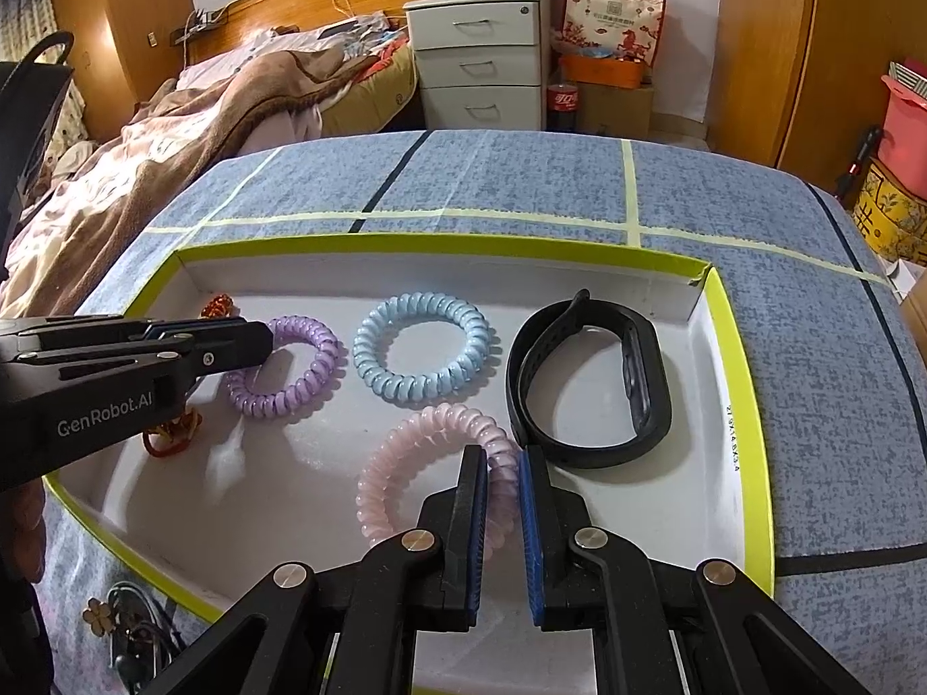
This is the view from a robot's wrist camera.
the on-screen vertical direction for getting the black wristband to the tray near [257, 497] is down
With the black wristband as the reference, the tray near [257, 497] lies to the left in the picture.
